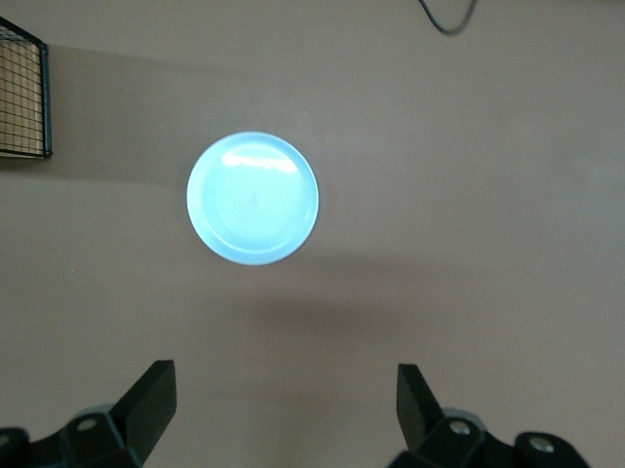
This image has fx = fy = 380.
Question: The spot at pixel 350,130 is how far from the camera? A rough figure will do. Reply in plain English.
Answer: 54 centimeters, roughly.

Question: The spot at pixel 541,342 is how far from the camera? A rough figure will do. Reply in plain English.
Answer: 58 centimeters, roughly.

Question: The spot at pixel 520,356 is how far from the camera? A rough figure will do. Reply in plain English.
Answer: 58 centimeters, roughly.

